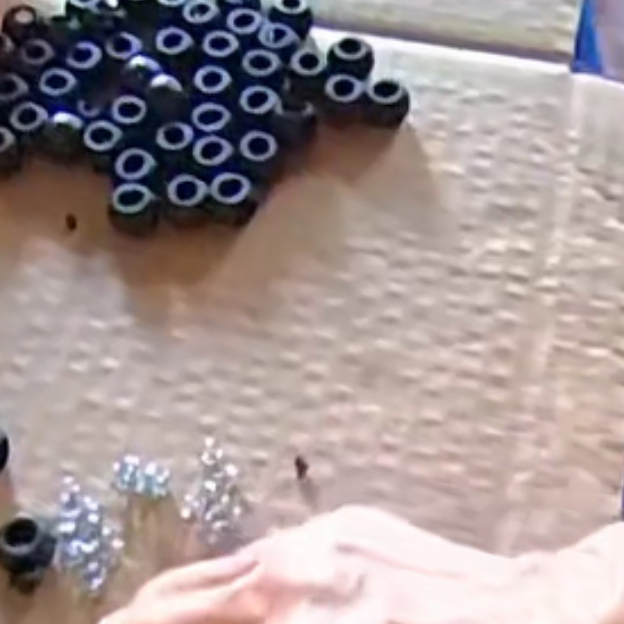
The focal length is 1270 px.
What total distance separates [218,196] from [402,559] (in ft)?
0.477

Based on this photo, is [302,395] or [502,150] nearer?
[302,395]

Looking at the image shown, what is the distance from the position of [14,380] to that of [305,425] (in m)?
0.084

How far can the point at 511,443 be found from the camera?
351 millimetres

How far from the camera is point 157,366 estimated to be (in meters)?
0.362

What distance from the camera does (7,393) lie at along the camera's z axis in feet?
1.174

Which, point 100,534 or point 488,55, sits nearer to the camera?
point 100,534

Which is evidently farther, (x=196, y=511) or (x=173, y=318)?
(x=173, y=318)

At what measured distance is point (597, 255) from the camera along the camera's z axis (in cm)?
38.5

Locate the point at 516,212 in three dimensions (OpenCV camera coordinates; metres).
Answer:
(0.063, -0.031, 0.394)

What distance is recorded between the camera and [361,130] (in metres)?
0.404

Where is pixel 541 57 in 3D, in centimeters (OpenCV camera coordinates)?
(7.7, -8.6, 42.7)

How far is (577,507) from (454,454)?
0.035 metres

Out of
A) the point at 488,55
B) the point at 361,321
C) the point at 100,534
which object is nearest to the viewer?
the point at 100,534

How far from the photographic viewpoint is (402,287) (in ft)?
1.236

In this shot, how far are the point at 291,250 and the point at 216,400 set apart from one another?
54 mm

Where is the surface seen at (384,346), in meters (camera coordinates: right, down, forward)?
(0.021, 0.010, 0.367)

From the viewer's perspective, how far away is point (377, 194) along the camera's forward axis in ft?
1.294

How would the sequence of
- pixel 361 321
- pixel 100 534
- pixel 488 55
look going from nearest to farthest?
1. pixel 100 534
2. pixel 361 321
3. pixel 488 55

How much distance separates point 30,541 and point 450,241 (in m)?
0.153

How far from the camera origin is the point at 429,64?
42.5cm

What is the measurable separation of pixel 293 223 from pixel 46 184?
0.258 ft

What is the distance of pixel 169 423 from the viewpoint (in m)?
0.352
